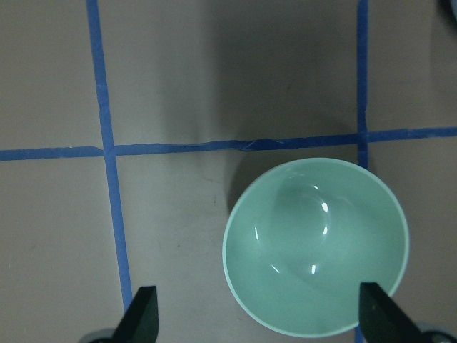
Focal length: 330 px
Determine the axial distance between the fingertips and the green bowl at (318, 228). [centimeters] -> About 16.6 cm, forward only.
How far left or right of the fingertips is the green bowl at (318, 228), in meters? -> Probably 0.073 m to the right.
